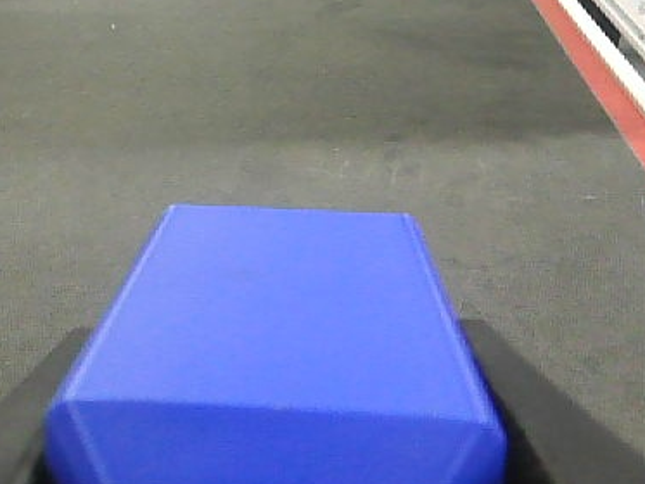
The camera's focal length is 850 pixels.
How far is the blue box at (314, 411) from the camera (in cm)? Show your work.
Physical span ≈ 4.6 cm
Opposite edges: (49, 411), (497, 411)
Span in the image = 497 - 49 = 448 px
Depth = focal length * physical span / span in the image = 850 * 4.6 / 448 = 8.7 cm
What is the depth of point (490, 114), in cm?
71.6
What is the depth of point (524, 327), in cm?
49.0
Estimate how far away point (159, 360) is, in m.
0.093
